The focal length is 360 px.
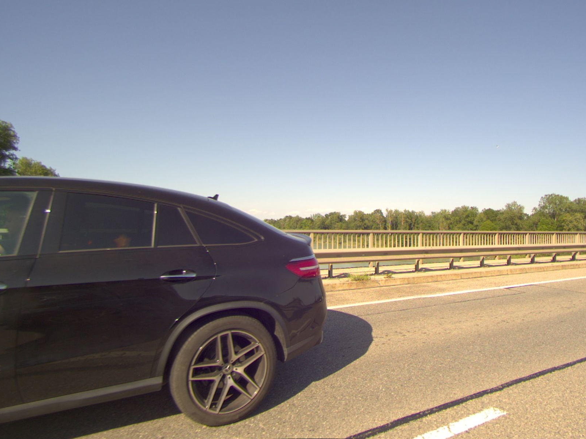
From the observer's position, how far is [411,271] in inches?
351

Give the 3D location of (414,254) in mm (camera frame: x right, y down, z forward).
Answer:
(3002, 819, 8723)

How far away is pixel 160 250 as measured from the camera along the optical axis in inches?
102

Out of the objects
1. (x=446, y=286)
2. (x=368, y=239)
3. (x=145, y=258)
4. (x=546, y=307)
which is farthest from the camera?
(x=368, y=239)

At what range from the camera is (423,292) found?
276 inches

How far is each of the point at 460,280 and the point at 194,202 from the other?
7.63 m

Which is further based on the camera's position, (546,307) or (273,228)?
(546,307)

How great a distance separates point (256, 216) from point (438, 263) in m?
8.84

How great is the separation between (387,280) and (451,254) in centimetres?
252

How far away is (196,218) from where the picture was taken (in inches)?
107

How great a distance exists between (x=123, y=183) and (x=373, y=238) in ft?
26.3

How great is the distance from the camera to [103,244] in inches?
95.3

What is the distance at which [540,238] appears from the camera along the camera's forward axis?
1386 centimetres

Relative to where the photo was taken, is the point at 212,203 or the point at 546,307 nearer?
the point at 212,203

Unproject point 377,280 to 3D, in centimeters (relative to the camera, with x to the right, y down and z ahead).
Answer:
(188, 130, 790)

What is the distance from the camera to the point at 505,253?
11.0 metres

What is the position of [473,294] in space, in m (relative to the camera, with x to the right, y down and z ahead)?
(3.65, 1.45, 7.03)

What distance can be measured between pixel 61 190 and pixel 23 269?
53cm

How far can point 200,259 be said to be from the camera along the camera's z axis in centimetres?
262

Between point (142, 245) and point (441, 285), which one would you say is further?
point (441, 285)

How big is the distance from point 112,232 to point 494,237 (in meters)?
13.0

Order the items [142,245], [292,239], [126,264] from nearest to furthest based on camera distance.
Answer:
[126,264] < [142,245] < [292,239]

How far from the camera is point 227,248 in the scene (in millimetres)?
2723
